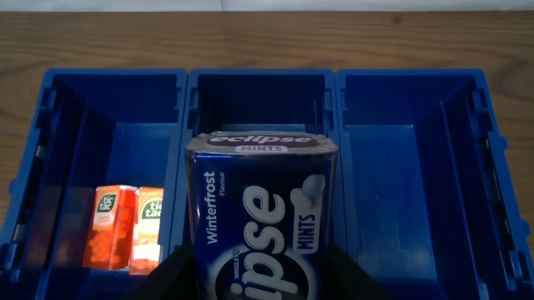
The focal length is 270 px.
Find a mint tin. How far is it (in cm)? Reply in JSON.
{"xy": [263, 218], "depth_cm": 6.6}
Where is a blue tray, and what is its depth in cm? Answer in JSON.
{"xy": [410, 77], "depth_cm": 18.6}
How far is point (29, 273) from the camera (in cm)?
16.2
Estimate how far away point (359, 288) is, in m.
0.062
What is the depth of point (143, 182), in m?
0.234
